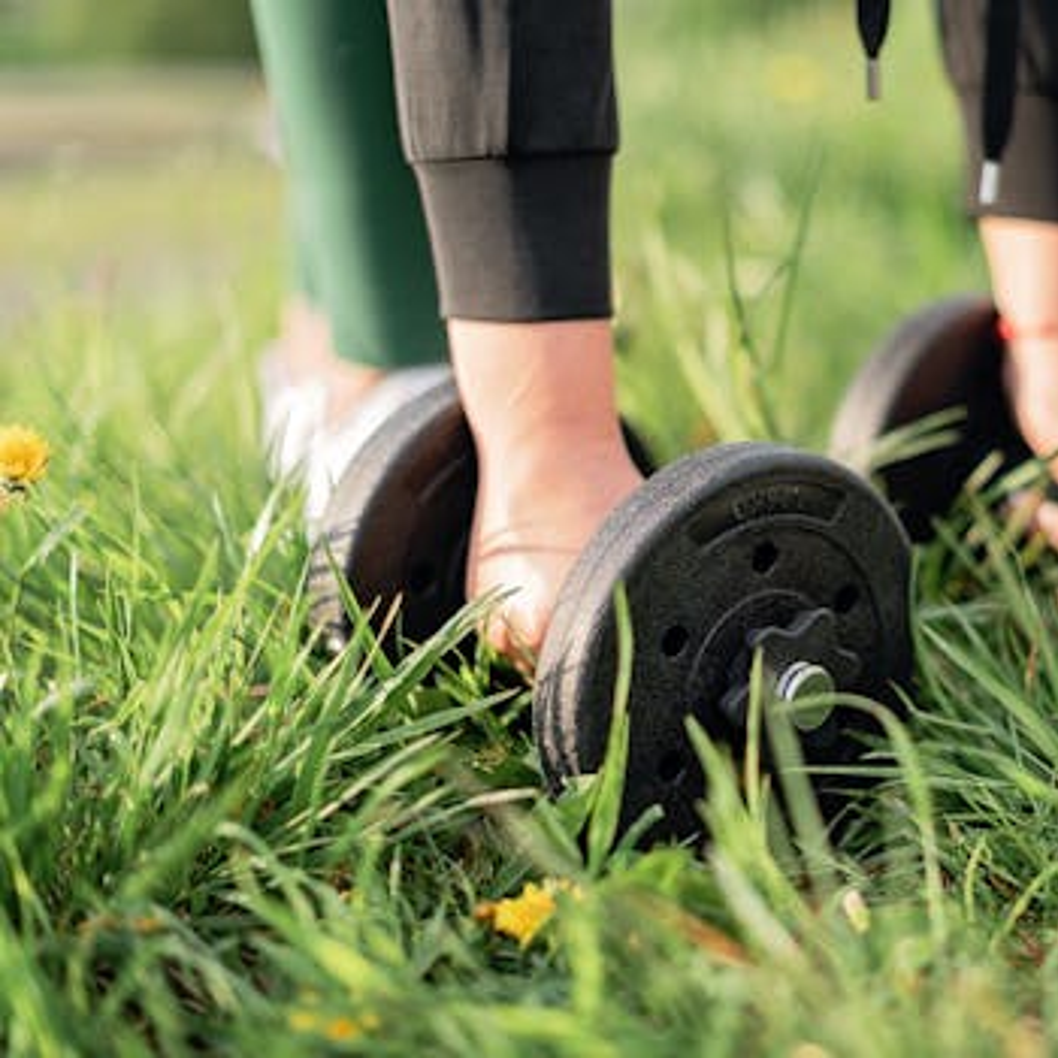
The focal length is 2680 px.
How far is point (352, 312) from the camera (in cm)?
133.3
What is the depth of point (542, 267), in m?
1.095
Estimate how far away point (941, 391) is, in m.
1.341
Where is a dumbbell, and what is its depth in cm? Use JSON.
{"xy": [660, 587], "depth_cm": 105.6}
